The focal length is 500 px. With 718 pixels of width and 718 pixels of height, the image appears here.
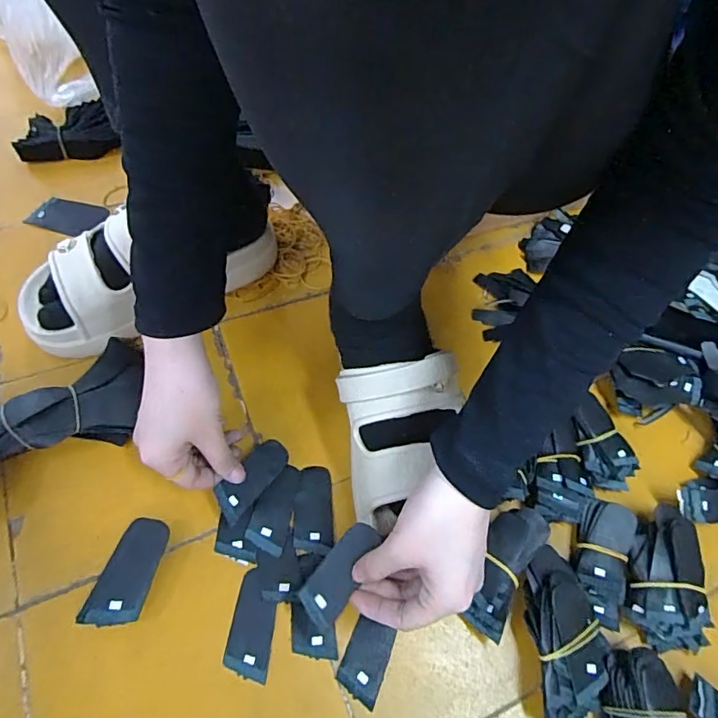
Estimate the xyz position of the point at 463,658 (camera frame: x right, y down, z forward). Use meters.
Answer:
(0.079, 0.227, 0.381)

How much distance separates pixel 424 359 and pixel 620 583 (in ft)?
0.79

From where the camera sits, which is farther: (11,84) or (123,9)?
(11,84)

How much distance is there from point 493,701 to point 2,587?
0.37m

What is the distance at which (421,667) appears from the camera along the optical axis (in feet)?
1.23

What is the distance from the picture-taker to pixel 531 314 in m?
0.31

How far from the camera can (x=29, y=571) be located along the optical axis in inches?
14.99

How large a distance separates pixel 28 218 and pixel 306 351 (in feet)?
1.13

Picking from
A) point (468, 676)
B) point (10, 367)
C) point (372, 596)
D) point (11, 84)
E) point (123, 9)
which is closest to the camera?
point (123, 9)

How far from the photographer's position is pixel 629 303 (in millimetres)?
281

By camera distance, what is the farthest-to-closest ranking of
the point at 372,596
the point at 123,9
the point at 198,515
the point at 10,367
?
the point at 10,367
the point at 198,515
the point at 372,596
the point at 123,9

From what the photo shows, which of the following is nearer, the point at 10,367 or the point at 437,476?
the point at 437,476

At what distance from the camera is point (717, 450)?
18.50 inches

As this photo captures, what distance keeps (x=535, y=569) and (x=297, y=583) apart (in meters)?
0.19

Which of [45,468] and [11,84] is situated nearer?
[45,468]

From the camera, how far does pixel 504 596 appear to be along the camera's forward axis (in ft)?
1.25

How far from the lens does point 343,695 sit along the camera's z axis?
1.183ft

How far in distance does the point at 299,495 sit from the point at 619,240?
12.05 inches

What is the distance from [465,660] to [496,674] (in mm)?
25

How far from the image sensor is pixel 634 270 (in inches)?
11.00

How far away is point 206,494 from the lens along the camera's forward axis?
0.43m

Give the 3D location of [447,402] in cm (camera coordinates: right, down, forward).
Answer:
(7.2, 3.5, 40.9)

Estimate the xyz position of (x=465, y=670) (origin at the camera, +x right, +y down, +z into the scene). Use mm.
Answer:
(80, 233, 377)
